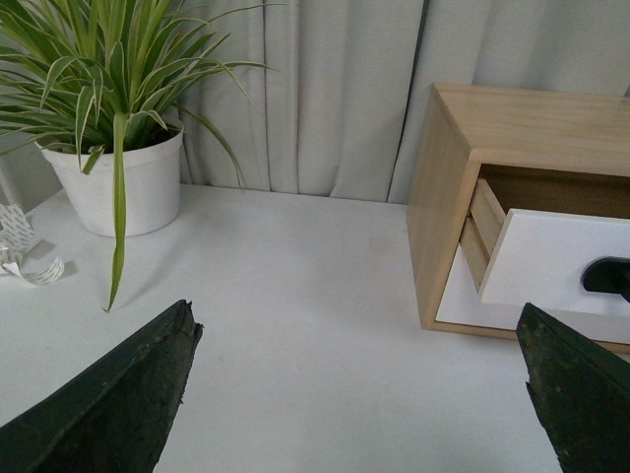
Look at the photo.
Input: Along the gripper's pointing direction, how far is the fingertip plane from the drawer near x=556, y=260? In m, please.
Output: 0.146m
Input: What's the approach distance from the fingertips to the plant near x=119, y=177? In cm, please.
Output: 29.9cm
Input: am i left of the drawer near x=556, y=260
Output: yep
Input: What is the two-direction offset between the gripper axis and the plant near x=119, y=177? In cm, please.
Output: left: 20.9cm, then down: 7.6cm
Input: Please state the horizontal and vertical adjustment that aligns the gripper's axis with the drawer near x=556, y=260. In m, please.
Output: right: 0.156m, then down: 0.078m
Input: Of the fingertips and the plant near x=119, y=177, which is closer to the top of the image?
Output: the plant near x=119, y=177
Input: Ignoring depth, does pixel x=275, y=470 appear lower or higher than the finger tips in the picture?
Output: lower
